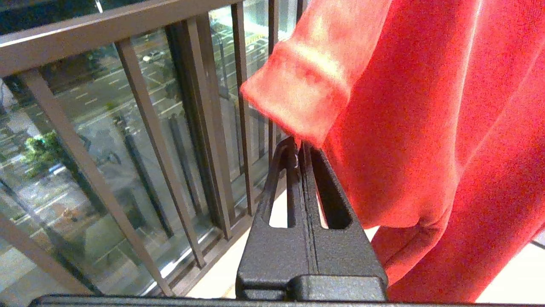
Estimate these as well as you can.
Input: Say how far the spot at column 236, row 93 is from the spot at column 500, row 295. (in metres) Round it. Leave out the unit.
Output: 1.39
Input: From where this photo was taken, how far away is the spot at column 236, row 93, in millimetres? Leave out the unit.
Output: 758
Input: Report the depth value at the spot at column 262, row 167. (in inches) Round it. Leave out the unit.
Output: 41
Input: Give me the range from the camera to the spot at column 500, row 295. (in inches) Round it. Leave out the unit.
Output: 47
